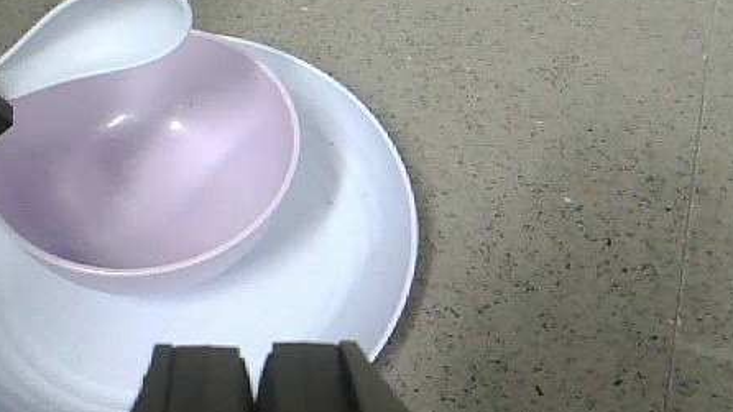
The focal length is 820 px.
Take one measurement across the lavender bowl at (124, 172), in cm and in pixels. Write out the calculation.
Physical size ≈ 12.6 cm
Edges: (1, 218), (293, 111)
Size in the image = √((293 - 1)² + (218 - 111)²) = 311 px
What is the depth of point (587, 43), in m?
0.453
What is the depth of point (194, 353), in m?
0.108
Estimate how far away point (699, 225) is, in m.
0.382
